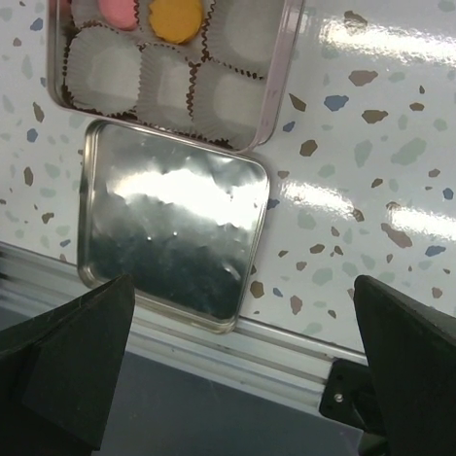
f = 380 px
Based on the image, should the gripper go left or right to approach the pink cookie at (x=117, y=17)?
Left.
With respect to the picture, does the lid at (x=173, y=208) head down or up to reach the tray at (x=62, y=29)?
Up.
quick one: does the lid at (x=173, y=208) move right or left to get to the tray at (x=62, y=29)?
Left.
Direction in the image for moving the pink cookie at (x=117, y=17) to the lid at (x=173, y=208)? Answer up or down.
Down.
